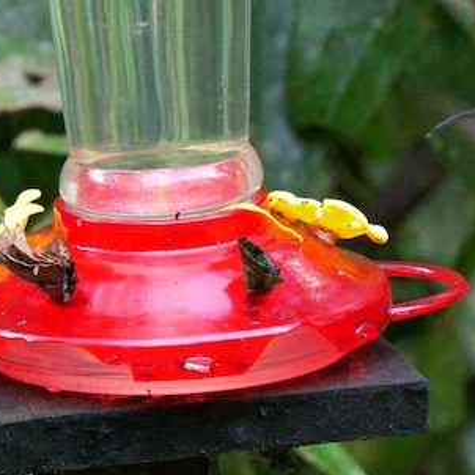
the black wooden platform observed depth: 69 cm
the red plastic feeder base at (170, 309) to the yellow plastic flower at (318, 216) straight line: 8 cm
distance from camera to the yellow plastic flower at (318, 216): 75 cm
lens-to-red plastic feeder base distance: 70 cm
